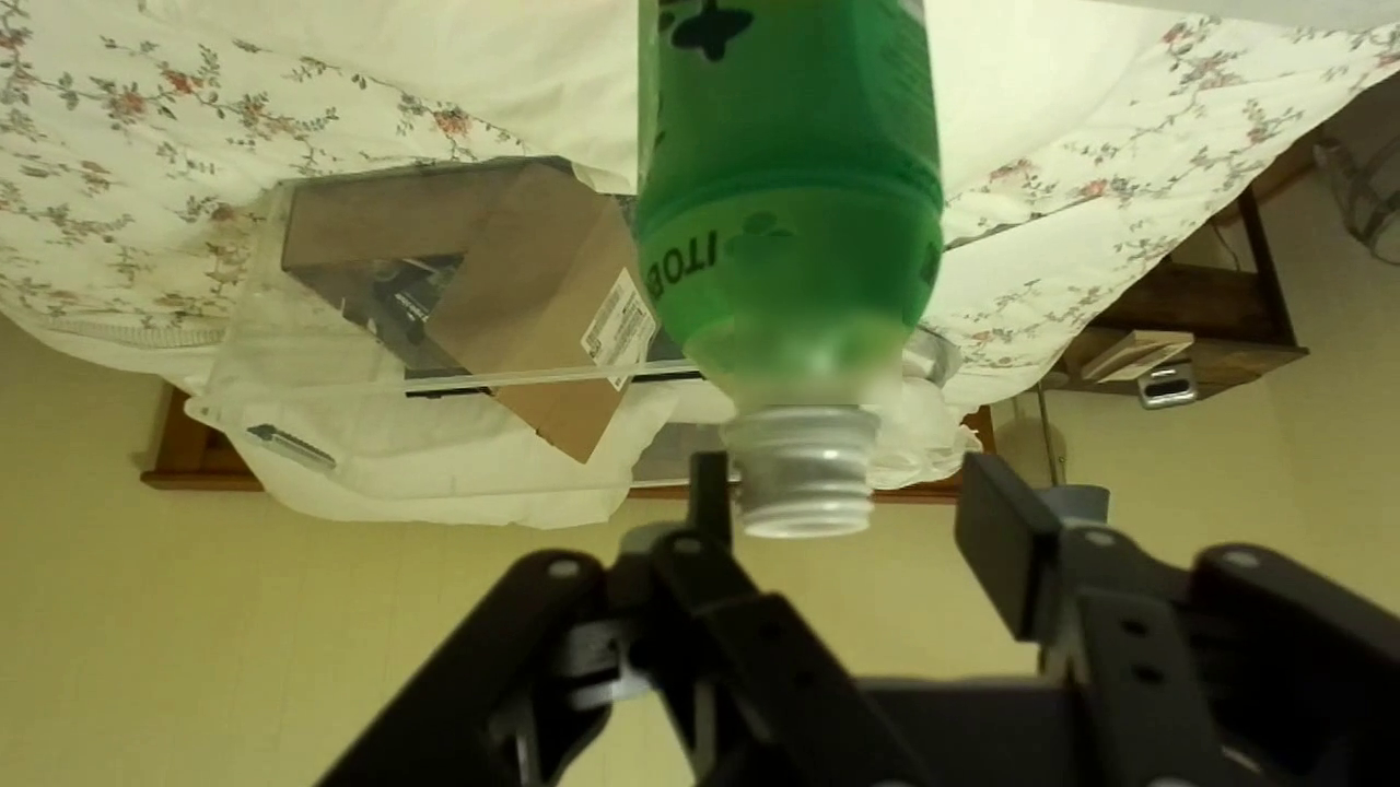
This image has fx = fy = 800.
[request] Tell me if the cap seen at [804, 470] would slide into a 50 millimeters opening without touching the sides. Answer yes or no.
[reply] yes
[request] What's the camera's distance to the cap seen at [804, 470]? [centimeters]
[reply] 14.6 centimeters
